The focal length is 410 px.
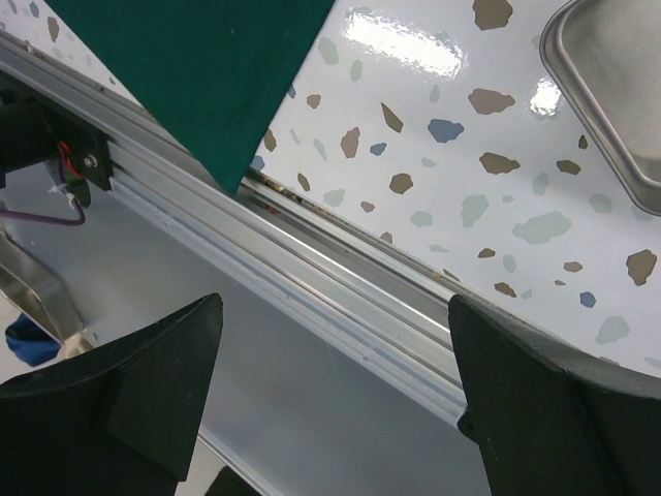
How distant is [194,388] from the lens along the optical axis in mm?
120

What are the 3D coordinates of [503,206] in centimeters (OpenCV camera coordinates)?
(8.7, -2.5, 21.3)

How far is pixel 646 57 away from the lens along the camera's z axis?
15.3 cm

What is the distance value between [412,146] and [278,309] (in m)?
0.21

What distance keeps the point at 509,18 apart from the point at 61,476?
0.21 meters

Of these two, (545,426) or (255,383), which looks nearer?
(545,426)

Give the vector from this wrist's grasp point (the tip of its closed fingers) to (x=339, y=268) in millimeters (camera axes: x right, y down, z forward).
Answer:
(2, -8, 157)

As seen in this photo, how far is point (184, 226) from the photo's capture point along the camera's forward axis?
15.65 inches

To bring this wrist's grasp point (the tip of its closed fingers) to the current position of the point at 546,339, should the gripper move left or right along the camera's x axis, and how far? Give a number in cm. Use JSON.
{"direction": "right", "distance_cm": 5.2}

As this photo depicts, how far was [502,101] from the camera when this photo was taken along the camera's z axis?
18.8 cm

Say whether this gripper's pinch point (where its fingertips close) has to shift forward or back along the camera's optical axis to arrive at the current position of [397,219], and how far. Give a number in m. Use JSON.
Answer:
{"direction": "forward", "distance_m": 0.107}

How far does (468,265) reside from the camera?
0.24 metres

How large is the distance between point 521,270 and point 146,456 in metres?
0.20

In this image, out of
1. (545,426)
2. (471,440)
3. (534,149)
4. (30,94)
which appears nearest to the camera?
(545,426)

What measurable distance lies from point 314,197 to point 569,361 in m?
0.22

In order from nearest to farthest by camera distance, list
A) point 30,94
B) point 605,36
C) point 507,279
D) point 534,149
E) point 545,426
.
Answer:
point 545,426
point 605,36
point 534,149
point 507,279
point 30,94

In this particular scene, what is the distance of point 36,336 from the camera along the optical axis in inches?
76.05

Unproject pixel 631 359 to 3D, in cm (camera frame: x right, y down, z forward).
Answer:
(15.7, 5.6, 21.5)

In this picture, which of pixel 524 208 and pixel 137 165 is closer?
pixel 524 208

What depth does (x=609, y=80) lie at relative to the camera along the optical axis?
0.16 m

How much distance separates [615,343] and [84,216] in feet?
1.83

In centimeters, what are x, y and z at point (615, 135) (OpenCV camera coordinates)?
(11.7, -5.0, 17.0)

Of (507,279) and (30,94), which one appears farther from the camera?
(30,94)

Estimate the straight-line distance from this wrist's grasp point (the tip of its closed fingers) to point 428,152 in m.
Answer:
0.11

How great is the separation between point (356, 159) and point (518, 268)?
0.11 m

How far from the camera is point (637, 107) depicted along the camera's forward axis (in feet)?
0.53

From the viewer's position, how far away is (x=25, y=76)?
0.43 meters
